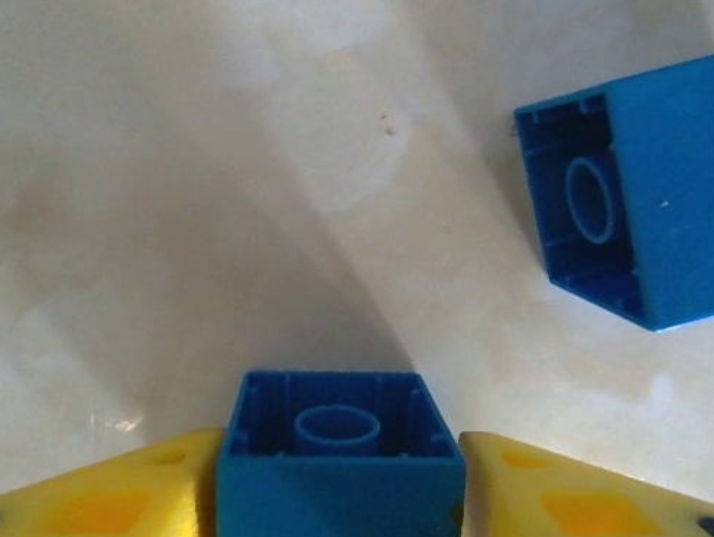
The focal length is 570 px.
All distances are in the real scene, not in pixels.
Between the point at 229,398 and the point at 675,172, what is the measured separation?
0.078 meters

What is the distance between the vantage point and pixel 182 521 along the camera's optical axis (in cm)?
6.6

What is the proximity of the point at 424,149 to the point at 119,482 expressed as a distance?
0.224 feet

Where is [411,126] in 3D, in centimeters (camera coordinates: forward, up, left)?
(9.7, 2.4, -0.9)

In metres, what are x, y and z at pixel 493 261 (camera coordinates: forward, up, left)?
(0.102, 0.001, -0.024)

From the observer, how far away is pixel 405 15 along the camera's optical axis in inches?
3.68

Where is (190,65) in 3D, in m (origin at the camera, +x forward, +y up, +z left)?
(0.092, 0.033, 0.028)

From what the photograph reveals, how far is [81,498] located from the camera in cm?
7.0

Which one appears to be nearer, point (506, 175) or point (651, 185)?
point (651, 185)

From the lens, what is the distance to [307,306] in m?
0.100

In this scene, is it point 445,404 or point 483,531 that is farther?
point 445,404

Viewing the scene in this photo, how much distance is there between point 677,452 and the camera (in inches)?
4.36

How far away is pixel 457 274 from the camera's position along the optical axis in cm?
10.2

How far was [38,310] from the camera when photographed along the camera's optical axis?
9.7 cm

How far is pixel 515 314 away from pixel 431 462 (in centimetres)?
4.0

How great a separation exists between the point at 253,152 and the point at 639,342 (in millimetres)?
78

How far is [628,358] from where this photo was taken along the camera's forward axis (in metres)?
0.107

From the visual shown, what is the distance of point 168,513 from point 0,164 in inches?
2.57

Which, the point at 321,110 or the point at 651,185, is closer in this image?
the point at 651,185

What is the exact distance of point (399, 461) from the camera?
0.072 m
